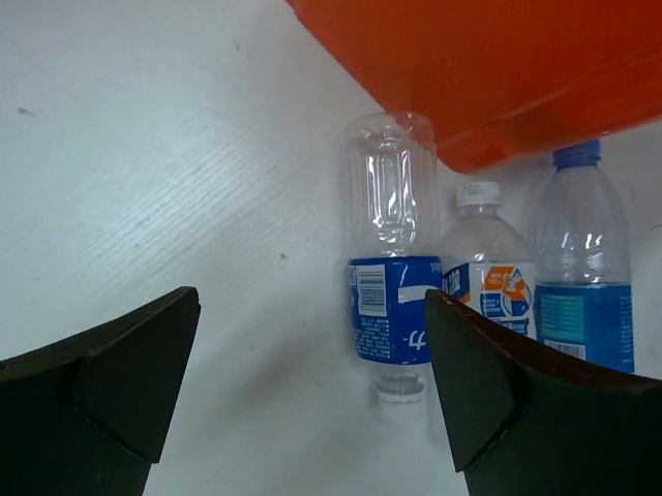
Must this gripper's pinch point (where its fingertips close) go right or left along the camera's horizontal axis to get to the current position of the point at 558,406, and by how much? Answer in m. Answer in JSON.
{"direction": "right", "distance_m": 0.042}

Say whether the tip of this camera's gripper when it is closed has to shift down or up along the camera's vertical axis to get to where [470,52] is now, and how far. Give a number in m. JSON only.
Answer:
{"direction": "up", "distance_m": 0.119}

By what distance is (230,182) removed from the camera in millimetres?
294

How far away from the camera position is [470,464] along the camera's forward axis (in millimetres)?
102

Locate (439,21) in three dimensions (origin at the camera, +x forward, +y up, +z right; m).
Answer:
(0.205, 0.118, 0.059)

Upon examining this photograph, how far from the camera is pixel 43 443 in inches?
2.74

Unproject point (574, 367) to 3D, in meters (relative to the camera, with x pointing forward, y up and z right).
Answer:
(0.077, -0.022, 0.048)

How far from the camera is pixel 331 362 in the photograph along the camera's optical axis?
30.6 cm

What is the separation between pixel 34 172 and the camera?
0.268 metres

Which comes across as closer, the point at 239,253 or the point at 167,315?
the point at 167,315

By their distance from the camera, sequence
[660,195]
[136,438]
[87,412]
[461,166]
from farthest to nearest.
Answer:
[660,195] > [461,166] > [136,438] > [87,412]

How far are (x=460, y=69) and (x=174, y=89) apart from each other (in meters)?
0.193

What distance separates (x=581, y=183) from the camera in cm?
31.2

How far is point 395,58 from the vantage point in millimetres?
254

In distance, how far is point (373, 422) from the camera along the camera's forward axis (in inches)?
12.29

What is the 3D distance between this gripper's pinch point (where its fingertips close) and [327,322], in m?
0.161

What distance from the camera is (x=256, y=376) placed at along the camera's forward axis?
0.966ft

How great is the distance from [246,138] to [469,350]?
0.241 meters

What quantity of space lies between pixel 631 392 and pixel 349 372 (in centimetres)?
27.2

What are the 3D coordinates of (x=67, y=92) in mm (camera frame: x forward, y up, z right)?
(273, 108, -173)

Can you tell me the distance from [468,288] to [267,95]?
199 millimetres

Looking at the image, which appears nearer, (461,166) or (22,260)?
(22,260)

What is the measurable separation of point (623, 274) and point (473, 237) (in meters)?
0.122

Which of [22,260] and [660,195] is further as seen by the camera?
[660,195]

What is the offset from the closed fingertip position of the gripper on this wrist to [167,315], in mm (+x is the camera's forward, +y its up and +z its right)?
(-28, -2, -41)

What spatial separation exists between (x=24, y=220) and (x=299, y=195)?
18.5 cm

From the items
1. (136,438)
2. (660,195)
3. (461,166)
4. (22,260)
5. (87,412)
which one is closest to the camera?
(87,412)
